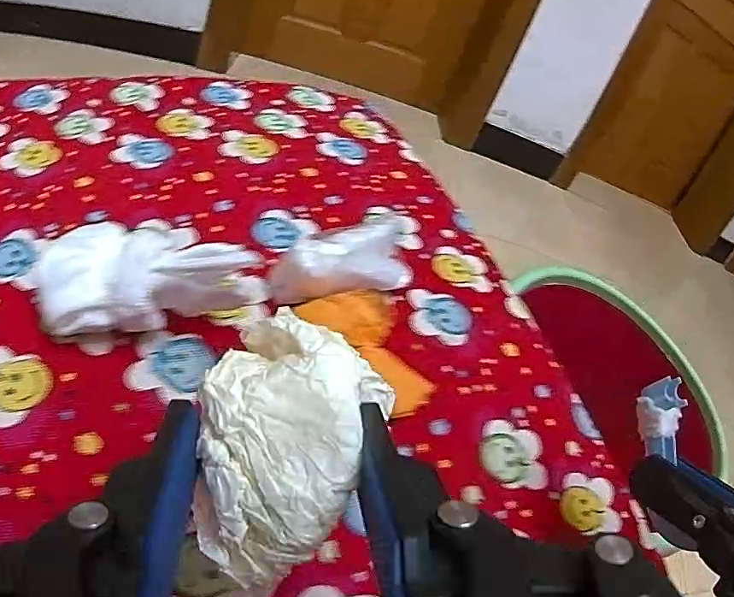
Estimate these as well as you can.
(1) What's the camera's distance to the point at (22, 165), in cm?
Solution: 25.3 cm or so.
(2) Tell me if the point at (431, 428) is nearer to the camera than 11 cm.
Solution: No
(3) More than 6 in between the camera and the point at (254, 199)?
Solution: Yes
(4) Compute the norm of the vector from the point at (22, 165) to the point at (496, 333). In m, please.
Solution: My estimate is 0.295 m.
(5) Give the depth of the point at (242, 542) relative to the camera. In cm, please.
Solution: Approximately 10.1 cm.
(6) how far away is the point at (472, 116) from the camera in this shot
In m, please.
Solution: About 1.702 m from the camera.
